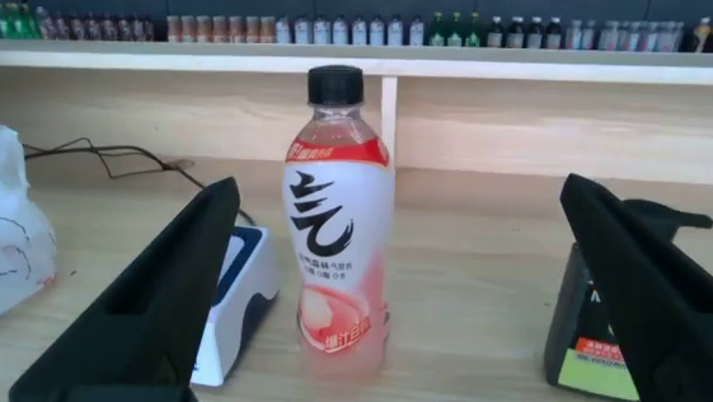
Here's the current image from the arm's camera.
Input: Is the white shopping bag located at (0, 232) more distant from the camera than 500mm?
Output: No
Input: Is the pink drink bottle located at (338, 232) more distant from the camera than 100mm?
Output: Yes
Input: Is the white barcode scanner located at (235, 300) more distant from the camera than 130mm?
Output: Yes
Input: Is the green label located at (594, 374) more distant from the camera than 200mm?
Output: Yes
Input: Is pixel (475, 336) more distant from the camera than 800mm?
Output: No
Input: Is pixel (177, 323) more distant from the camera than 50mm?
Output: Yes
